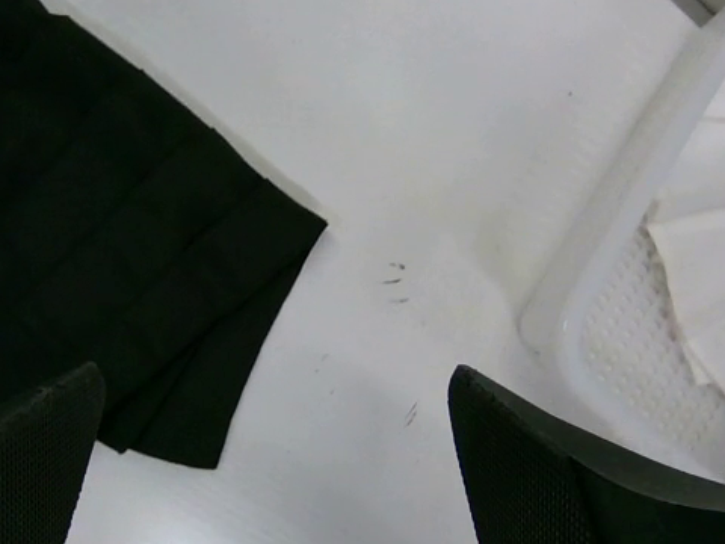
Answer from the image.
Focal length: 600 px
Question: Laying a cloth over one half of the frame, left or right, which half leaves the white cloth @ (709, 218) covered?
A. right
B. left
Answer: A. right

Question: Which side of the image, left or right, is farther from the white cloth @ (709, 218)?
A. left
B. right
Answer: A. left

